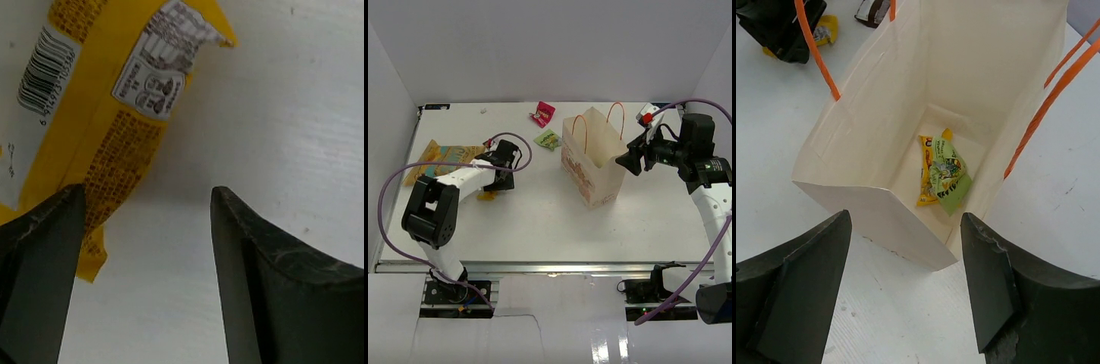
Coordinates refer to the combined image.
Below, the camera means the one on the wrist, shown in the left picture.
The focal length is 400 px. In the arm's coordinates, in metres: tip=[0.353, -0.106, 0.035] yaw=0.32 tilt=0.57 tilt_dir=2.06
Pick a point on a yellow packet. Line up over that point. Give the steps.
Yellow packet: at (109, 94)
Spot straight below the gripper: (152, 176)
Error right in the image ≈ -0.011 m
Error up in the image ≈ 0.038 m
Image right, in the arm's axes = (cos(yaw), sin(yaw)) = (cos(0.32), sin(0.32)) = (0.949, 0.315)
Image up, in the arm's axes = (-sin(yaw), cos(yaw)) = (-0.315, 0.949)
Move = error right × image right + error up × image up = -0.011 × (0.949, 0.315) + 0.038 × (-0.315, 0.949) = (-0.022, 0.033) m
Goal = tip + move = (0.353, -0.106) + (-0.022, 0.033) = (0.331, -0.073) m
Distance to move = √((-0.022)² + 0.033²) = 0.040 m
Lined up to begin with (within 0.02 m)? 0.040 ≥ 0.02, so no
